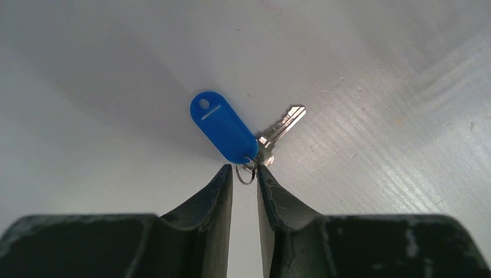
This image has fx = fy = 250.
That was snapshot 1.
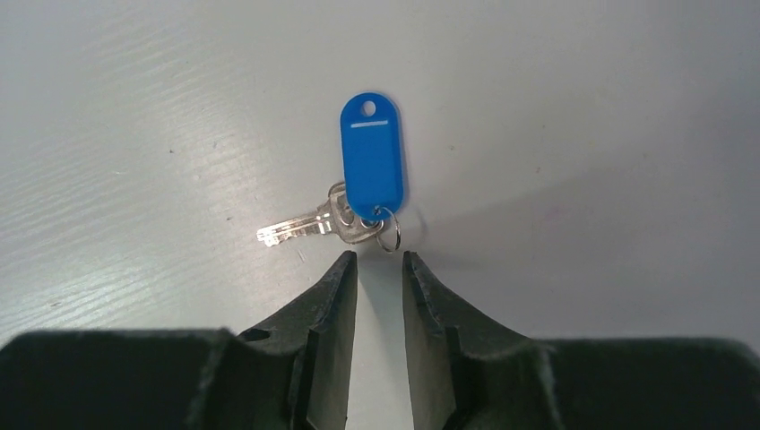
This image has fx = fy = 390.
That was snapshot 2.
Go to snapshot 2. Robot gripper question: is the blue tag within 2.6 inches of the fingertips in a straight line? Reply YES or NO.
YES.
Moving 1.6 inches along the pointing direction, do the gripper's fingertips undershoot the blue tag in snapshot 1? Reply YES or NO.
NO.
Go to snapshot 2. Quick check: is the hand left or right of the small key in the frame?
right
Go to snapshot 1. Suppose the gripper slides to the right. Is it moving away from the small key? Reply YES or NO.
NO.
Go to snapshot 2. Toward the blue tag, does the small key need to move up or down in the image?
up
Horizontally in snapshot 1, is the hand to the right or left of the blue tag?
right
